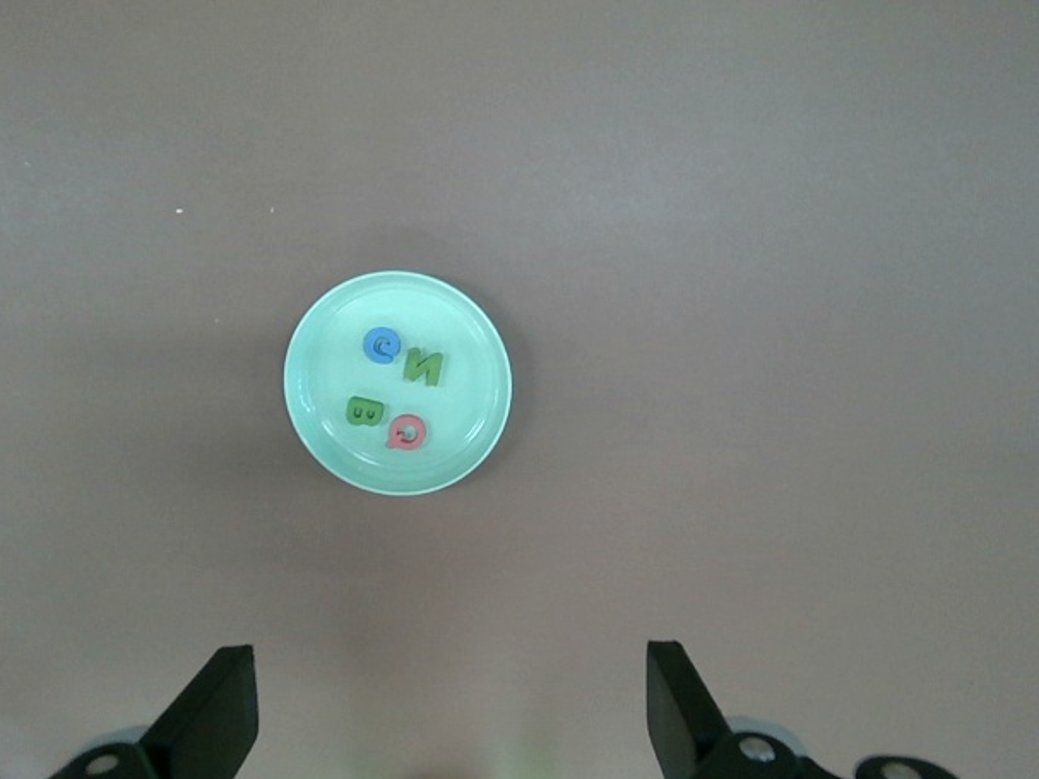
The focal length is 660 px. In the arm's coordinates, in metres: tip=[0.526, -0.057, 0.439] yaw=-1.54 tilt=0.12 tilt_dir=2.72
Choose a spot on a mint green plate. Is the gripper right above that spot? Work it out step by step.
Mint green plate: at (397, 367)
Going straight down, the gripper lands at: (502, 374)
Offset right in the picture ~ -0.094 m
Offset up in the picture ~ 0.006 m
Picture right, in the arm's axes = (cos(yaw), sin(yaw)) = (cos(-1.54), sin(-1.54)) = (0.031, -1.000)
Picture up, in the arm's axes = (-sin(yaw), cos(yaw)) = (1.000, 0.031)
Move = offset right * picture right + offset up * picture up = -0.094 * (0.031, -1.000) + 0.006 * (1.000, 0.031) = (0.003, 0.094) m
Goal = tip + move = (0.526, -0.057) + (0.003, 0.094) = (0.529, 0.037) m
Length of the move = sqrt(0.003**2 + 0.094**2) = 0.094 m
Lined up (within 0.02 m)? 0.094 >= 0.02, so no
